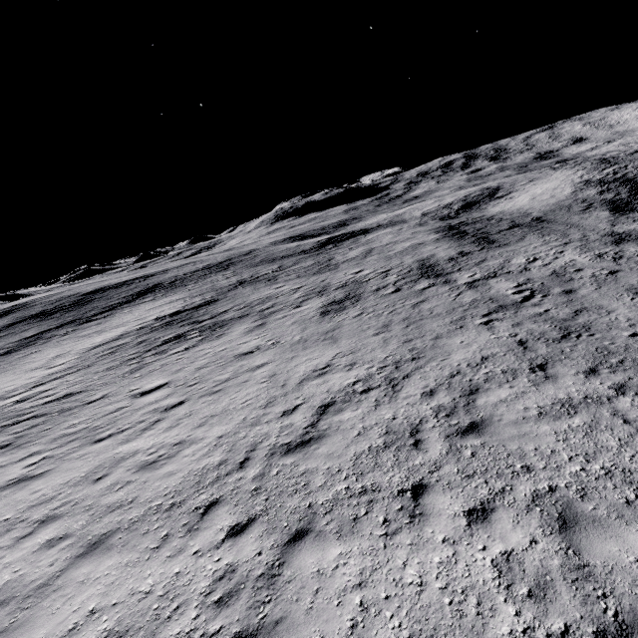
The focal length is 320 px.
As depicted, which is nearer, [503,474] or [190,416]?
[503,474]

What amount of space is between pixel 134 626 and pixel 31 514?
5.29 meters

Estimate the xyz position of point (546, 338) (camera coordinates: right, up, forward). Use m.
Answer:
(7.61, -0.65, 10.66)

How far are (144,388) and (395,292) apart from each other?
49.5 feet

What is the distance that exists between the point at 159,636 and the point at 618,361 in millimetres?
11493

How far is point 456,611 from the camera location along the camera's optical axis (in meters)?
3.85

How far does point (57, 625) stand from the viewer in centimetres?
473

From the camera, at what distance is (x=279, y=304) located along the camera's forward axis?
992 inches

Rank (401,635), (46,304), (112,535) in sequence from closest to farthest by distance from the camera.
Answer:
(401,635), (112,535), (46,304)

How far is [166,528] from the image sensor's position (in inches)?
243

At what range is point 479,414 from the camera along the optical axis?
7621 millimetres

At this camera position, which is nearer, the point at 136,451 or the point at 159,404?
the point at 136,451

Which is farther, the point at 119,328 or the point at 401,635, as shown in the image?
the point at 119,328

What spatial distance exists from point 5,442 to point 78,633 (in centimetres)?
1195

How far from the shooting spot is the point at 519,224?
31.1m

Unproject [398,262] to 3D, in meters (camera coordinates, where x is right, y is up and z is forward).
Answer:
(7.02, 4.99, 28.27)

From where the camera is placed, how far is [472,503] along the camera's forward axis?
17.4ft

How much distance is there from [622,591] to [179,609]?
5.68 m

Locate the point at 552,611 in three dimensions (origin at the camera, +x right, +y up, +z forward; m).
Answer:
(2.68, -3.36, 3.66)

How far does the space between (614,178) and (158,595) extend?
5306 cm

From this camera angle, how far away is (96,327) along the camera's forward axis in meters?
34.7

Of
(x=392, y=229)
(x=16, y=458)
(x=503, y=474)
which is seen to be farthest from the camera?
(x=392, y=229)

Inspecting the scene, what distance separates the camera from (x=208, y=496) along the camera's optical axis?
6.82 metres
